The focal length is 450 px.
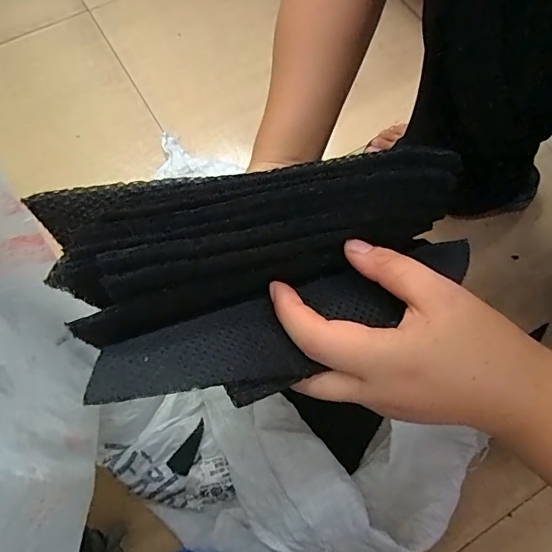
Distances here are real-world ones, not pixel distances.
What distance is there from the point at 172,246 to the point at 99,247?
0.094 feet

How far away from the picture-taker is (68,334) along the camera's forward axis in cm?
40.6

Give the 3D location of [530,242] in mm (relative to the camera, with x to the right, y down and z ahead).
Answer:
(357, -47, 626)

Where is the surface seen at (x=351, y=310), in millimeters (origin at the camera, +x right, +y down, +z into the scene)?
(40, 18, 235)

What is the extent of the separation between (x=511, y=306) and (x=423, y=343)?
465 mm

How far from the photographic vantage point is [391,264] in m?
0.23

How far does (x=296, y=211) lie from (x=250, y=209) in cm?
2.4

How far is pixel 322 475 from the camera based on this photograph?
379 mm

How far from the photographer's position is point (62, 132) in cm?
69.7

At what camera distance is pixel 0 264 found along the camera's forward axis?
0.30 meters

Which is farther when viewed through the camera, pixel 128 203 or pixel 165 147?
pixel 165 147

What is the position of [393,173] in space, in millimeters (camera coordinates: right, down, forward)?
(61, -53, 232)

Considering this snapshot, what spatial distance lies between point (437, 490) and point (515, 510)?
0.20 m

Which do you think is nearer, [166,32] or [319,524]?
[319,524]

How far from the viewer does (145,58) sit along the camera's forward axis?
0.76 meters

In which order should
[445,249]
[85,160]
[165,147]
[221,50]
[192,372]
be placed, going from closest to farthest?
[192,372], [445,249], [165,147], [85,160], [221,50]

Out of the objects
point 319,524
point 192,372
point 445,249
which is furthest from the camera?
point 319,524

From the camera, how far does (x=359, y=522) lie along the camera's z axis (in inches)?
13.73

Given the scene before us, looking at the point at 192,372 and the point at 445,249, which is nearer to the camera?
the point at 192,372

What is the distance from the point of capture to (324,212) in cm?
21.7

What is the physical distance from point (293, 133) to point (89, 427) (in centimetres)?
28.7

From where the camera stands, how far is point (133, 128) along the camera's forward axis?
70.5 cm

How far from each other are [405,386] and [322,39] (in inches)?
11.57
